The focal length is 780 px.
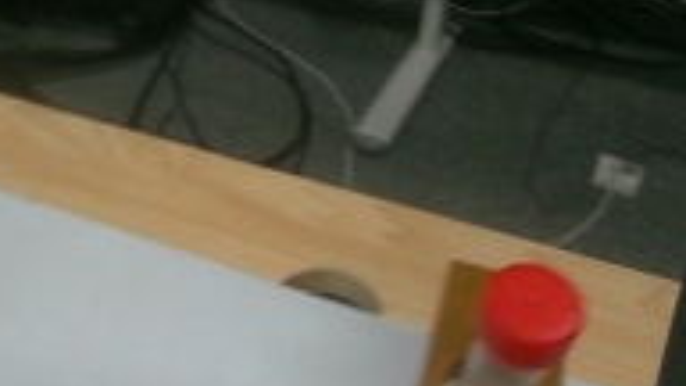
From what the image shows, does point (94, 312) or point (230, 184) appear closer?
point (94, 312)

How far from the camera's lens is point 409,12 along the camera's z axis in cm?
191.5

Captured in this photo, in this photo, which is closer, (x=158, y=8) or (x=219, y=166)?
(x=219, y=166)

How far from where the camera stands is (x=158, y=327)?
317 mm

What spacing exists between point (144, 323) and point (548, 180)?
124.9 centimetres

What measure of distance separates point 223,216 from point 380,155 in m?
1.099

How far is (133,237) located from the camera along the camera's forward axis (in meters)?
0.356

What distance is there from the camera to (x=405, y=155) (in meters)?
1.499

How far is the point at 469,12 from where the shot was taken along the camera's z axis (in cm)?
190.8

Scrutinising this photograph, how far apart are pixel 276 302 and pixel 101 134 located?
0.181 metres

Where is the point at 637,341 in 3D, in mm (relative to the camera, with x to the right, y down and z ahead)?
(127, 67, 367)

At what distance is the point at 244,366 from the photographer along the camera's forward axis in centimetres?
30.6

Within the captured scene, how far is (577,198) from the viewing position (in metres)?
1.451

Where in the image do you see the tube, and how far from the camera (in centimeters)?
(519, 327), 16.7 centimeters

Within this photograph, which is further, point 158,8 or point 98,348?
point 158,8

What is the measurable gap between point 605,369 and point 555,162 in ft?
3.956

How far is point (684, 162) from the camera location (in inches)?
61.26

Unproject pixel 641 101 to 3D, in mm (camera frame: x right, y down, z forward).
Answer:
(582, -177, 1704)
